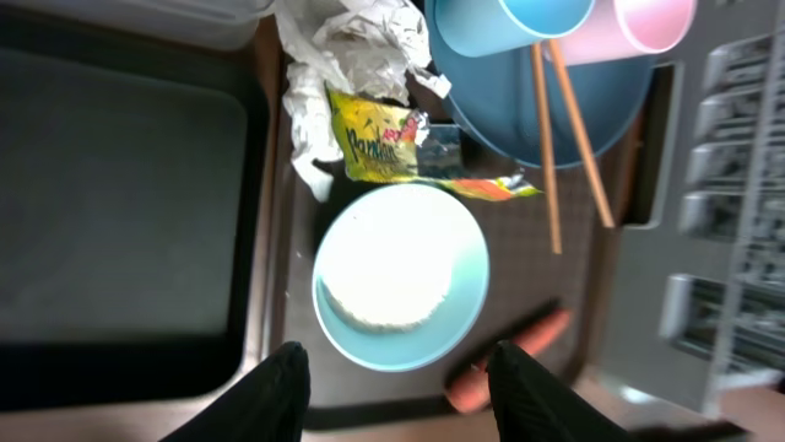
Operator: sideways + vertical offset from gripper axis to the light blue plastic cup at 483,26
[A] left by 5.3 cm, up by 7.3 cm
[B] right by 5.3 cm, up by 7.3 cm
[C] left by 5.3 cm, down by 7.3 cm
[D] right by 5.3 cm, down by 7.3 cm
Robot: B
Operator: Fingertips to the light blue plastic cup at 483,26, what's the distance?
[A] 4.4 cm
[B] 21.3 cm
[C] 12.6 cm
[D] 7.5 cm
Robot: B
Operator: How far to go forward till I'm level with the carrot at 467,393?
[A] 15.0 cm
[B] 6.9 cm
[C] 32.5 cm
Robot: A
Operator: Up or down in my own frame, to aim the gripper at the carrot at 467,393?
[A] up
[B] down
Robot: B
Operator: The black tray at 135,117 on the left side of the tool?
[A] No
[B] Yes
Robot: B
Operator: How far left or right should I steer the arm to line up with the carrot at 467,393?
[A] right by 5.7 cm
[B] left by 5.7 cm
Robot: A
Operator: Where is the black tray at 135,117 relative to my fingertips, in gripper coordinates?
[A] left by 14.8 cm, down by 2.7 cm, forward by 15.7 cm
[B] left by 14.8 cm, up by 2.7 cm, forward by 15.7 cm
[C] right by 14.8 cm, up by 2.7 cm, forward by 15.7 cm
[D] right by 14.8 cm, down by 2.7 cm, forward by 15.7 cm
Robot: B
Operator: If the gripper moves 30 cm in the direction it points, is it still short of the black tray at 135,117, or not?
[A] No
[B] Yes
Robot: A
